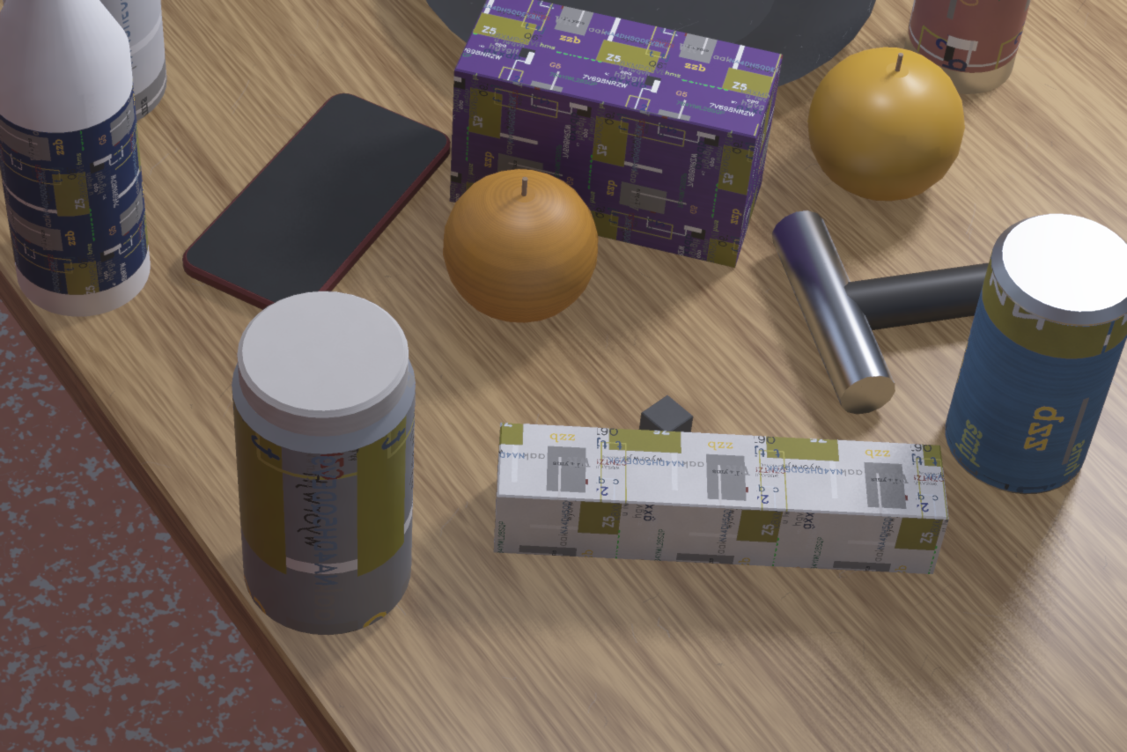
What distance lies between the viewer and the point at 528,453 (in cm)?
106.3

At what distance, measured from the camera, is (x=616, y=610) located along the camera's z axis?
3.479ft

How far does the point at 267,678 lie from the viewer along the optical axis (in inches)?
72.79

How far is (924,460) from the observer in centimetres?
107.4

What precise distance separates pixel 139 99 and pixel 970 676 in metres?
0.507

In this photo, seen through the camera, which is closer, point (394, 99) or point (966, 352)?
point (966, 352)

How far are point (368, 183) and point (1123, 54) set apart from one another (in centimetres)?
42.6

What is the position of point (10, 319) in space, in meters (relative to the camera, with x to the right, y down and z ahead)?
(-0.471, -0.048, 2.076)

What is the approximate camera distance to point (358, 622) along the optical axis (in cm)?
103.4

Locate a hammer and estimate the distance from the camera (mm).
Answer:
(864, 307), 1160 mm

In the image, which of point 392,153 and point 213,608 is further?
point 213,608

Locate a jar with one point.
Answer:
[325, 461]

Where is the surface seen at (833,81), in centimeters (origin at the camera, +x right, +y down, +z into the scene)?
(13.4, -14.6, 120.9)

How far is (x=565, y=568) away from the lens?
1.074 metres

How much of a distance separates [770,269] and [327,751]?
1.113 ft

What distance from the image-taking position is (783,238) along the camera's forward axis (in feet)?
3.908

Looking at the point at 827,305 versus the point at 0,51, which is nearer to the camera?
the point at 0,51

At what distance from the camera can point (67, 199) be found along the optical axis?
3.603ft

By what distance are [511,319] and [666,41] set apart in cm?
15.7
